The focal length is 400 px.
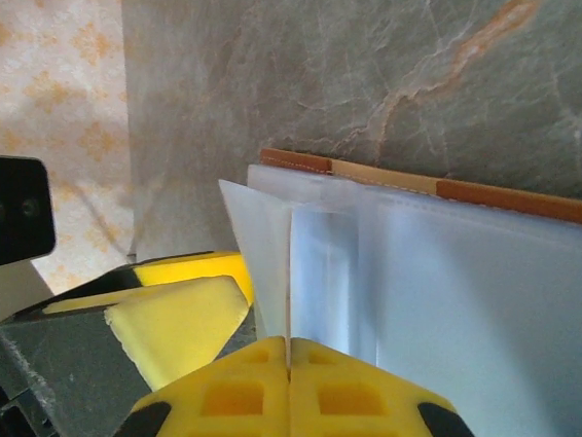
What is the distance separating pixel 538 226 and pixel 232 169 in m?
0.163

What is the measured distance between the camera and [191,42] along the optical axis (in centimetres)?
25.5

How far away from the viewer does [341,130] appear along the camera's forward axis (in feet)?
0.414

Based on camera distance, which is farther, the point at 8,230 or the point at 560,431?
the point at 8,230

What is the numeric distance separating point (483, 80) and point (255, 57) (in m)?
0.117

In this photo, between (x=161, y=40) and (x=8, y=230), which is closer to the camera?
(x=8, y=230)

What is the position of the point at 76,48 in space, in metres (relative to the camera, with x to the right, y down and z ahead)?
(-0.309, -0.244, 0.568)

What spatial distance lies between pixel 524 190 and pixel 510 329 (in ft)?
0.087

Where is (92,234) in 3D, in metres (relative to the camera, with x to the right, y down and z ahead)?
(-0.307, 0.025, 0.619)

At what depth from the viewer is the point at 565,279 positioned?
2.59 inches

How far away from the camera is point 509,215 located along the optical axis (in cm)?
7.5

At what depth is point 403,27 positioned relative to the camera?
0.100 meters

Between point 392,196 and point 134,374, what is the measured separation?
0.085 metres

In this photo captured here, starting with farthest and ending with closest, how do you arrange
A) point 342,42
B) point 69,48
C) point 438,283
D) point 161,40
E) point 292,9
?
point 69,48
point 161,40
point 292,9
point 342,42
point 438,283

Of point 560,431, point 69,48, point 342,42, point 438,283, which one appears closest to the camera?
point 560,431

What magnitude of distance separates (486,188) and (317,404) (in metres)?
0.055

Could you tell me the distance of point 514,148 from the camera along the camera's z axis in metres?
0.078

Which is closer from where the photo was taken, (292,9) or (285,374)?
(285,374)

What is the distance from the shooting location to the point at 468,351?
8.4 cm

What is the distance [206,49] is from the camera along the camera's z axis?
9.14 inches

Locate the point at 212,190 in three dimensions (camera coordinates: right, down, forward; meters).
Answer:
(-0.048, -0.017, 0.245)

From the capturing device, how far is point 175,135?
0.314 metres

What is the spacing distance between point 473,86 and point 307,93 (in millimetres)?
68
